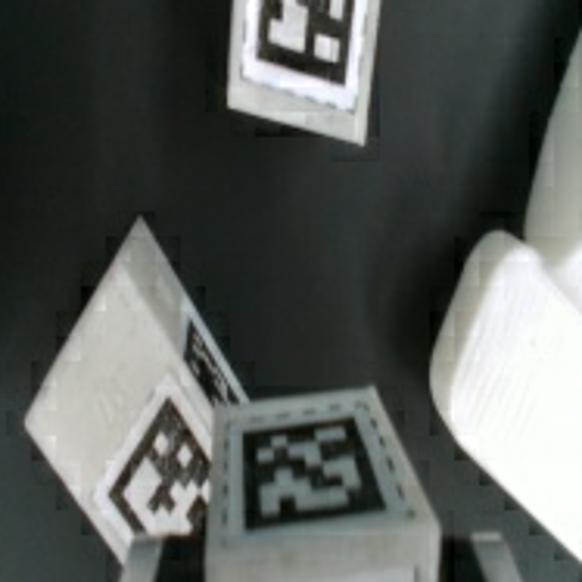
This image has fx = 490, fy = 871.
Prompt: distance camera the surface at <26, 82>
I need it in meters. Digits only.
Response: 0.128

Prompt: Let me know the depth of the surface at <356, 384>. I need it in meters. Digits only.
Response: 0.152

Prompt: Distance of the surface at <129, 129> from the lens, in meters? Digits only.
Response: 0.133

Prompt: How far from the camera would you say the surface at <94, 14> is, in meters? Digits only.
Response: 0.128

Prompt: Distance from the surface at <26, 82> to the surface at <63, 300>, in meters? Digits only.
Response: 0.034

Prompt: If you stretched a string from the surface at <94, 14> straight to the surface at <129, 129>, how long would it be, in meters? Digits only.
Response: 0.018

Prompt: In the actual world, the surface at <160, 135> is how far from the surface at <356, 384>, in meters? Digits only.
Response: 0.071

